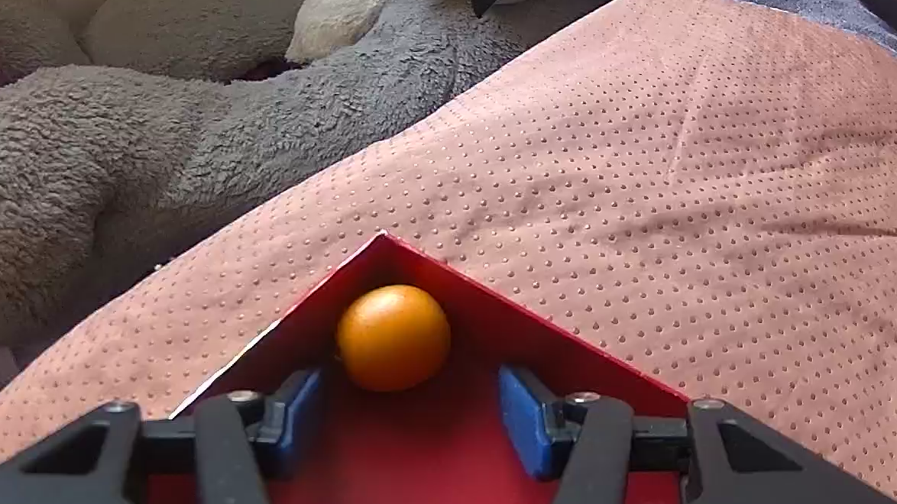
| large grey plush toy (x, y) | 175,147 |
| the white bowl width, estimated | Not visible. |
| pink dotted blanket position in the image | 671,192 |
